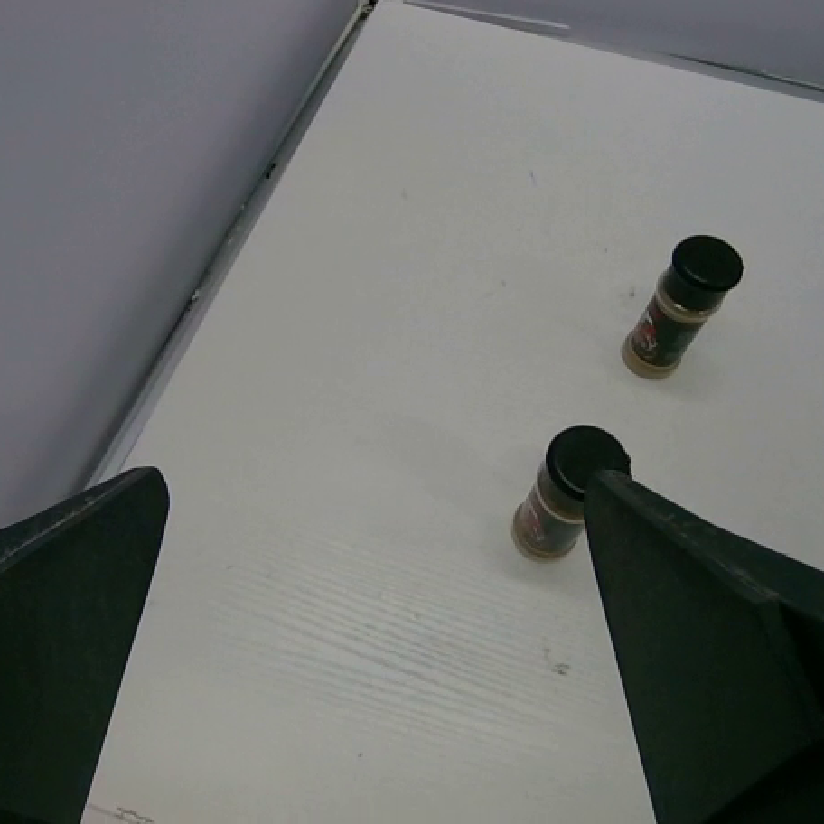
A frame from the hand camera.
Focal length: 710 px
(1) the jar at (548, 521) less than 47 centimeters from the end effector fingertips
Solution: Yes
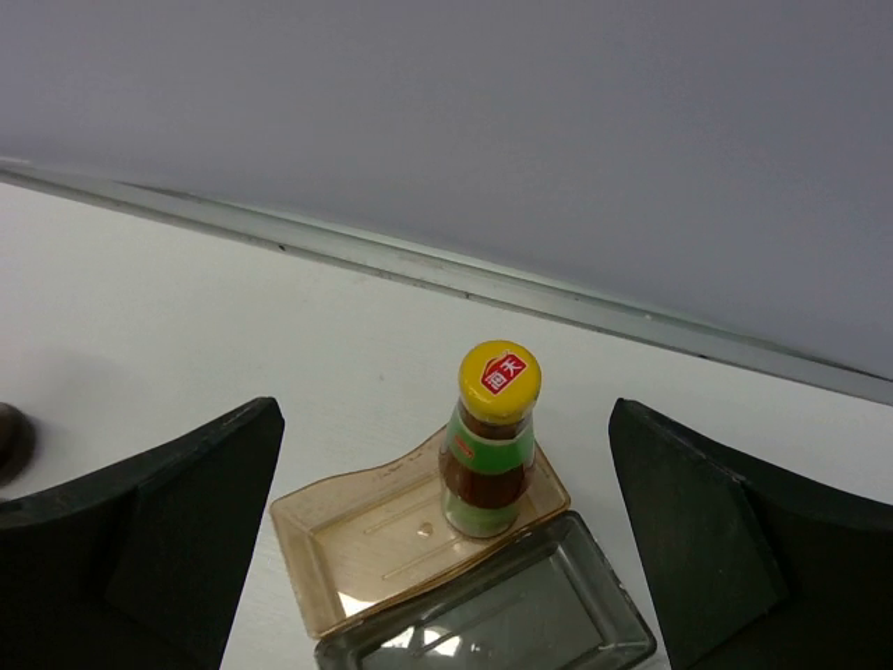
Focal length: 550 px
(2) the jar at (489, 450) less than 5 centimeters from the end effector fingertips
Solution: No
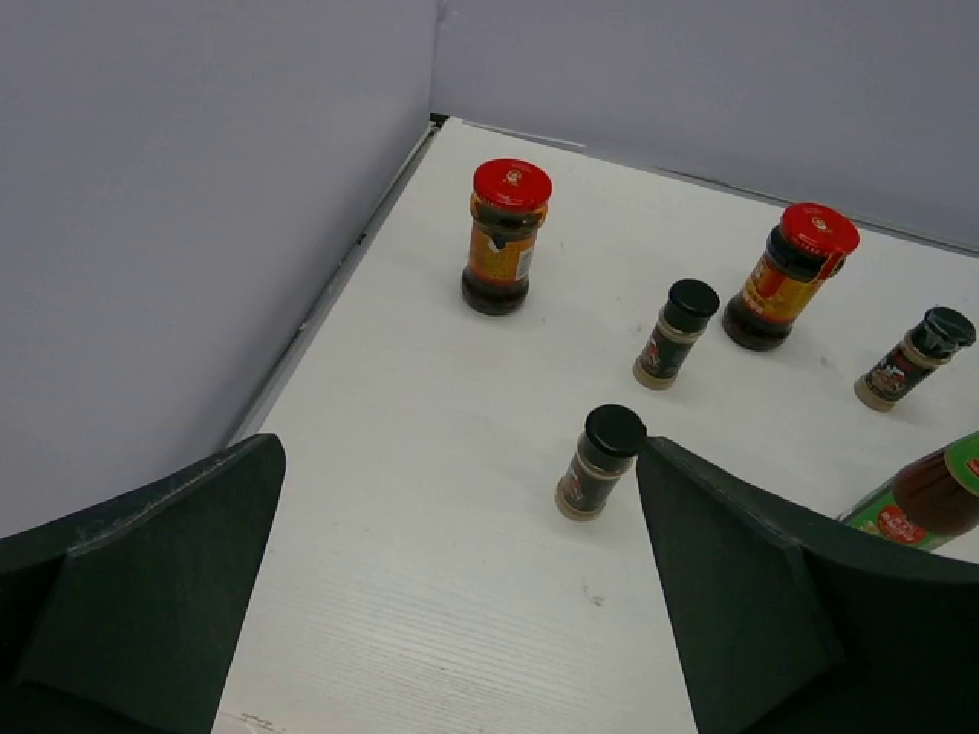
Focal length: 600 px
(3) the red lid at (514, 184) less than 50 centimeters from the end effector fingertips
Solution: Yes
